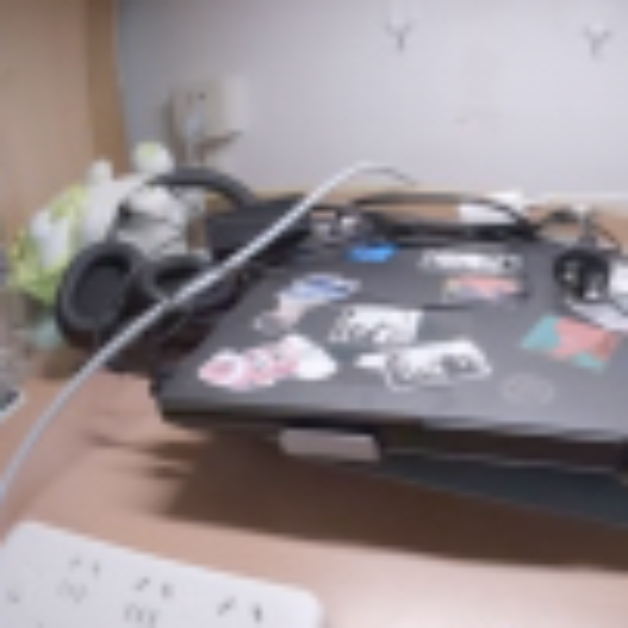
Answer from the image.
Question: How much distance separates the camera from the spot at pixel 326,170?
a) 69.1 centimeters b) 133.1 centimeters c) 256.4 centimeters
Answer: a

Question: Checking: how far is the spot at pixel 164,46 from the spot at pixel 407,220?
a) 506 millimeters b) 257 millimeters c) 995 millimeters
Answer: a

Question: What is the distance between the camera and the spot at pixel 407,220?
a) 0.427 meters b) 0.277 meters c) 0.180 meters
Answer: a

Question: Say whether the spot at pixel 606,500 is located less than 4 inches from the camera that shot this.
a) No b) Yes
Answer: a

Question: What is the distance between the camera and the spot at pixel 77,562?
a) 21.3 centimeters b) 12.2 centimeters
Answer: a

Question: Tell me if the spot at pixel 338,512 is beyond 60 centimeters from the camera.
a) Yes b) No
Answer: b

